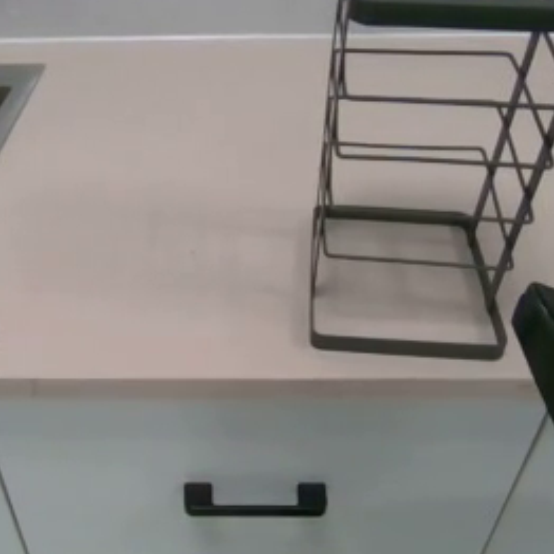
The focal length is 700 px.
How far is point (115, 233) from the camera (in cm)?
53.2
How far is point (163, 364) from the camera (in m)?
0.42
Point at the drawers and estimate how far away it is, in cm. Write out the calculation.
Pixel: (254, 491)
Edges: (5, 483), (510, 483)
Size in pixels = 510 − 5 = 505 px
True size ≈ 36.4 cm
Depth = focal length × true size ÷ size in pixels = 700 × 36.4 ÷ 505 = 50.5 cm
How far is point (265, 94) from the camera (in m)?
0.73
